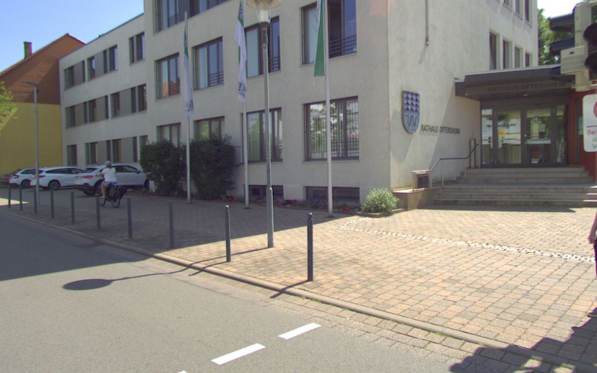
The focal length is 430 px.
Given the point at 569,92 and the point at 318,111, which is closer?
the point at 318,111

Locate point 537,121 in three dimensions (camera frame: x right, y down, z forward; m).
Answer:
(9.43, -2.50, 16.83)

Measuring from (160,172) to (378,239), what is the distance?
40.3 ft

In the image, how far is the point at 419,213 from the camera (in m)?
12.0

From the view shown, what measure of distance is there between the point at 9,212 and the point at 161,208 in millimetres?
6343

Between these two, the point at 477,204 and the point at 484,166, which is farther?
the point at 484,166

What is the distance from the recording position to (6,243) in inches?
375

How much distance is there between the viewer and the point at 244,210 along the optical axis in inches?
543

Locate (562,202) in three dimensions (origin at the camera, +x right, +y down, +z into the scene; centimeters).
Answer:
(748, 44, 1220)

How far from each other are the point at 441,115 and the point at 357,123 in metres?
3.31

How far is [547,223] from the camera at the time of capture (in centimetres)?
988

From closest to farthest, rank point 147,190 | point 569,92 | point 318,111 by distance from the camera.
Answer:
1. point 318,111
2. point 569,92
3. point 147,190

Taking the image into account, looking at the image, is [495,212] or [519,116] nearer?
[495,212]

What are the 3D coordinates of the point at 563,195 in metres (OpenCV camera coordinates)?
(7.72, 0.24, 12.54)

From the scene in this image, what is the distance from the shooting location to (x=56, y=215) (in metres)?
14.5

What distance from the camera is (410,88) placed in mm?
13284

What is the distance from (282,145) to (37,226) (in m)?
8.36

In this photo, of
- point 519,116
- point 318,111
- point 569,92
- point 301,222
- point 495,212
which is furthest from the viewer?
point 519,116

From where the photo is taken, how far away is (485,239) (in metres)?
8.23

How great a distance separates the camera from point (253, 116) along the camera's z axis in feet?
55.8

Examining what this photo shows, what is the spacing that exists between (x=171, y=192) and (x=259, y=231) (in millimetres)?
10177

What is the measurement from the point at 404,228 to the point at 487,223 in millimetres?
1951

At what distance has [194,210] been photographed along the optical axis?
1454 cm
